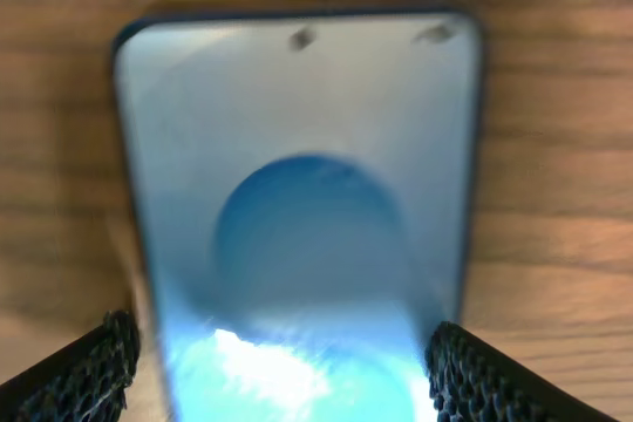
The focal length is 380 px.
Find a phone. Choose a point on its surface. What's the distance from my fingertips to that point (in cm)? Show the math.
Where the fingertips would meet: pixel (277, 346), depth ≈ 9.5 cm
Phone: pixel (300, 116), depth ≈ 8.6 cm
Forward = object depth − fingertip depth = 8.6 − 9.5 = -0.9 cm
Right of the fingertips ≈ 0.5 cm
Down from the fingertips ≈ -5.5 cm
Total distance = √(forward² + right² + down²) = √((-0.9)² + 0.5² + (-5.5)²) = 5.6 cm
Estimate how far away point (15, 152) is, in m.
0.084
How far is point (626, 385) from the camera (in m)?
0.115
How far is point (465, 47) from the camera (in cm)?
8.6
